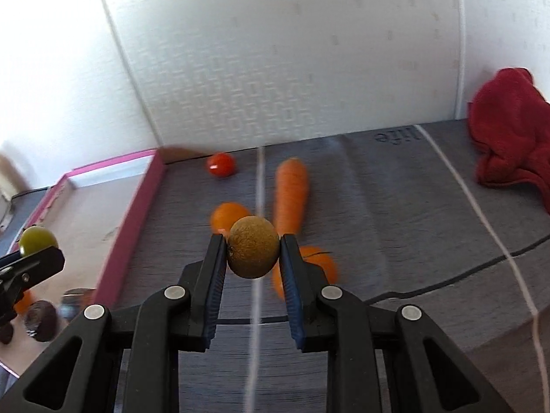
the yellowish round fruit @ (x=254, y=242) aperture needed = 0.9 inches.
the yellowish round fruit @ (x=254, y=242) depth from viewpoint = 4.3 inches.
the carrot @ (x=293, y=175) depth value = 9.0 inches.
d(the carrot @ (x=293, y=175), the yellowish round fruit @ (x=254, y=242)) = 5.0 inches.
